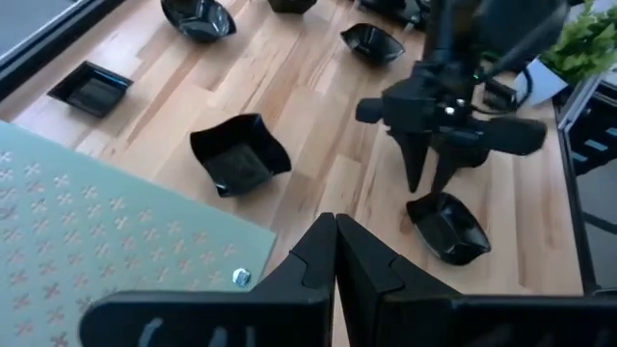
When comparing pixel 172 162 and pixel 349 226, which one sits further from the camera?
pixel 172 162

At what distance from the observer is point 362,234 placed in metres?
0.087

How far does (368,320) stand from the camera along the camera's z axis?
2.67 inches

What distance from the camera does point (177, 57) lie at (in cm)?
42.0

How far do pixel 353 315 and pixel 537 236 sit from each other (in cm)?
45.9

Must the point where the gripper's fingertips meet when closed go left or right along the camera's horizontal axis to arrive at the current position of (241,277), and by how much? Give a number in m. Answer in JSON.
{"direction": "left", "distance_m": 0.046}

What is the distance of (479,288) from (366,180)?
0.600 ft

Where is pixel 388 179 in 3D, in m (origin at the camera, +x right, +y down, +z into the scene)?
(0.101, 0.005, 0.409)

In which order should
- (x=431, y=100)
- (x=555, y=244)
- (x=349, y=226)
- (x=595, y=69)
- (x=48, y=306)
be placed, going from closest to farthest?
(x=349, y=226) → (x=48, y=306) → (x=431, y=100) → (x=555, y=244) → (x=595, y=69)

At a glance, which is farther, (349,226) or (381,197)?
(381,197)

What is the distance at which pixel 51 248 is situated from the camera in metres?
0.149

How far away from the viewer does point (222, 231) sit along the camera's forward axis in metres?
0.173

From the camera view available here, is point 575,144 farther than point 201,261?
Yes

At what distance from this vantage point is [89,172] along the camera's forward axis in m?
0.171

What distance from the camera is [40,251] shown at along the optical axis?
5.81 inches

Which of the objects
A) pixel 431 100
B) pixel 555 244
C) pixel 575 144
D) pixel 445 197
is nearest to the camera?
pixel 431 100

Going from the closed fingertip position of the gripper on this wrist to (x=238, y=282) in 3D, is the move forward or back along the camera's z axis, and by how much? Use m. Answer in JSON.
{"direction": "forward", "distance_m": 0.052}

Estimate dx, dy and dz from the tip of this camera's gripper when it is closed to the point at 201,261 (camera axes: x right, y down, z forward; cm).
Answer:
(-6.7, 2.6, 5.3)

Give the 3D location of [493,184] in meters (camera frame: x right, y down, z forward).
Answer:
(0.265, 0.012, 0.451)

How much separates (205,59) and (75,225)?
0.333 meters

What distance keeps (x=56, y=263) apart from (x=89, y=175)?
0.157 ft

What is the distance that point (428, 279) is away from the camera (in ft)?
0.209

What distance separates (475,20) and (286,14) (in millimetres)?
356

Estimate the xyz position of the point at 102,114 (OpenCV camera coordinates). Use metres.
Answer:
(-0.233, -0.069, 0.347)

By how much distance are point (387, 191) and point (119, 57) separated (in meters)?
0.383

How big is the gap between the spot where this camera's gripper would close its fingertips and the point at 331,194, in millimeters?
268

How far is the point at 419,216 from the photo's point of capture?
0.374m
